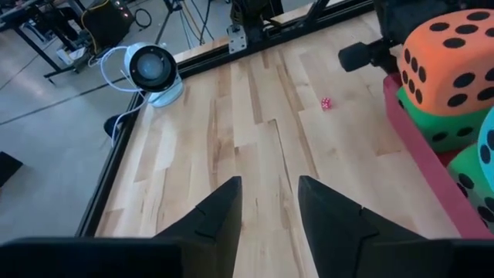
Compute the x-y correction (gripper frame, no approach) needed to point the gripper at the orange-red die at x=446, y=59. right 14.9 cm and up 5.0 cm
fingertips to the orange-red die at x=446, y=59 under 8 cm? no
